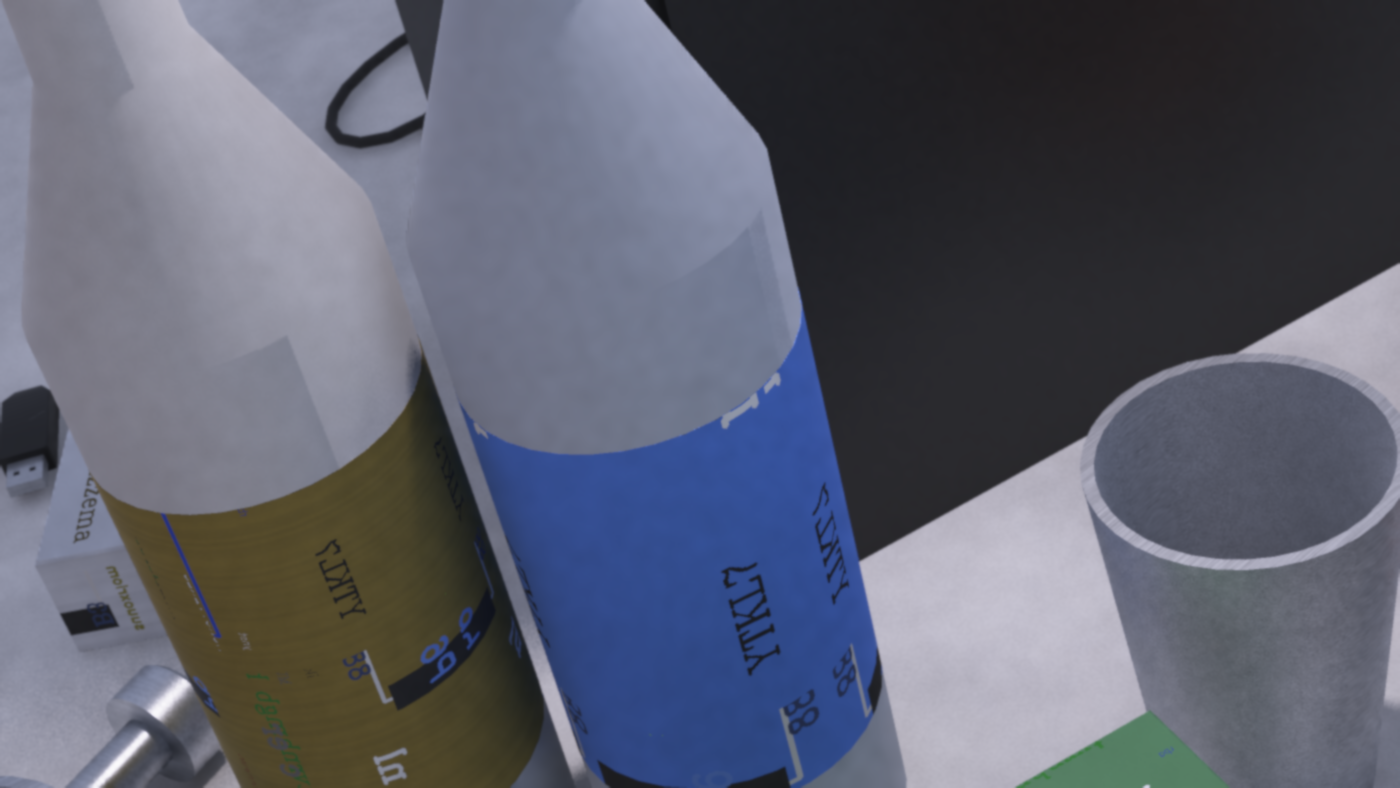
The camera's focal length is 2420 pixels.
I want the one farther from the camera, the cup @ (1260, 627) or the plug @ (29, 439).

the plug

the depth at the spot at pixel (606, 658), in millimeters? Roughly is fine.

528 mm

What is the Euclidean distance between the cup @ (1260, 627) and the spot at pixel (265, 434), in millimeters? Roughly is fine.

209 mm

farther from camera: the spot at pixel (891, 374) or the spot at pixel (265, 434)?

the spot at pixel (891, 374)

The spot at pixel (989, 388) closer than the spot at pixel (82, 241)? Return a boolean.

false

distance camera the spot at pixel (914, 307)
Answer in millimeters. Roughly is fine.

630 mm

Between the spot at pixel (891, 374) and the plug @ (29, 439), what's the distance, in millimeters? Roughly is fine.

298 mm

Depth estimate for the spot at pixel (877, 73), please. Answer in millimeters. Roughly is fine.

587 mm

